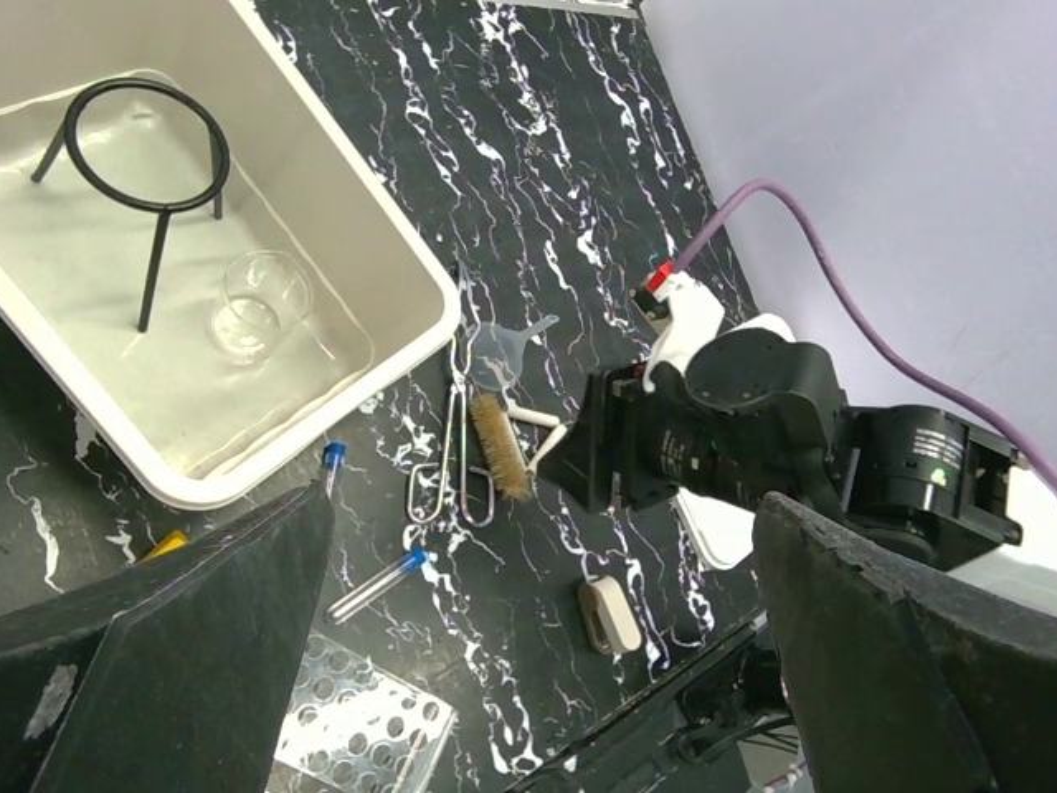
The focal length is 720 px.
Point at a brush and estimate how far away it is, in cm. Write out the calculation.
Position in the image: (504, 455)
Edge pixels: (481, 394), (520, 499)
Apparent span = sqrt((520 - 481)**2 + (499 - 394)**2) = 112 px
Real span ~ 9.4 cm
Distance = focal length * real span / apparent span = 720 * 9.4 / 112 = 60.4 cm
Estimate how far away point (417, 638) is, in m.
0.535
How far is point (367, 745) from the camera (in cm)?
47.4
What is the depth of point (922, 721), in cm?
7.8
